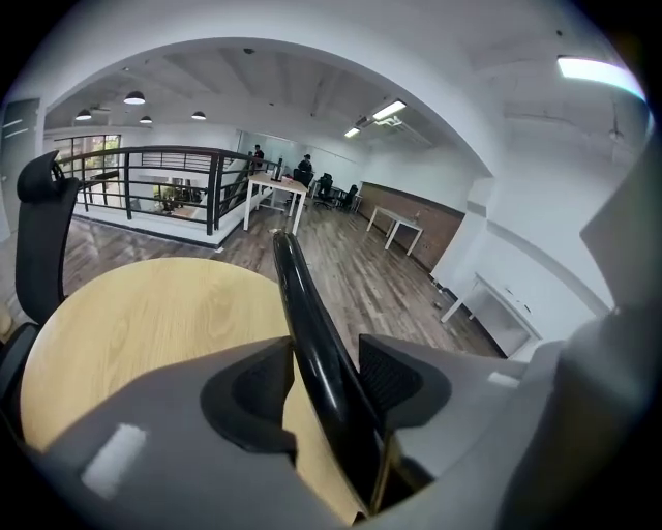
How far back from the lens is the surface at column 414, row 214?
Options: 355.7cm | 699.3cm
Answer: 355.7cm
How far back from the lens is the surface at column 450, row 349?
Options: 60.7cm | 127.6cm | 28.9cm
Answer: 127.6cm
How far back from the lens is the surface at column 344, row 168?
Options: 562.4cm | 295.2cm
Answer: 562.4cm
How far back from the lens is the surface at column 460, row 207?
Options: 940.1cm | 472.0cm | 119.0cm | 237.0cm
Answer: 237.0cm
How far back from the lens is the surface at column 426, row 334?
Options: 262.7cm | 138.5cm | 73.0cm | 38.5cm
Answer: 138.5cm
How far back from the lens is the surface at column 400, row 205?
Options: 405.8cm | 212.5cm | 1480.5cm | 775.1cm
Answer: 405.8cm
